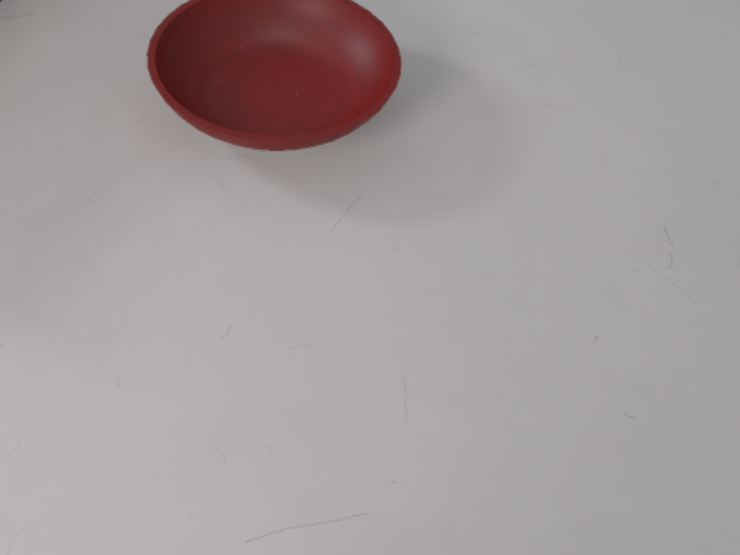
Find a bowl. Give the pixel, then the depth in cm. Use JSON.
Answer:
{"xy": [273, 65], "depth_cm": 61.6}

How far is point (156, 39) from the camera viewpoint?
59.4 cm

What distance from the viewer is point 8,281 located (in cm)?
53.2

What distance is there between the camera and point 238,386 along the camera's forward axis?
0.51 metres

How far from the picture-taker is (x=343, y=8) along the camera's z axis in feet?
2.03

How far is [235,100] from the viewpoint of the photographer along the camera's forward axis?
1.966ft

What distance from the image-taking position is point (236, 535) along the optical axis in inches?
18.39
